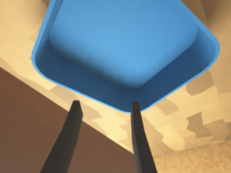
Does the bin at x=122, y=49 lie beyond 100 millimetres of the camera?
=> yes
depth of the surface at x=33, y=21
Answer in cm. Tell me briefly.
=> The surface at x=33, y=21 has a depth from the camera of 20.6 centimetres.
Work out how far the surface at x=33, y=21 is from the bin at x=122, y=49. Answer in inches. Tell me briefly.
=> The surface at x=33, y=21 and the bin at x=122, y=49 are 5.3 inches apart.
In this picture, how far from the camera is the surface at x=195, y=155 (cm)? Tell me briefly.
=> From the viewpoint of this photo, the surface at x=195, y=155 is 51.9 centimetres away.
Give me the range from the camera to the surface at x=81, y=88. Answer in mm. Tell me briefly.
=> The range from the camera to the surface at x=81, y=88 is 231 millimetres.
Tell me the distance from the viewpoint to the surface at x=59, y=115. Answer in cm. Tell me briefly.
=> Seen from the camera, the surface at x=59, y=115 lies at a depth of 167.0 centimetres.
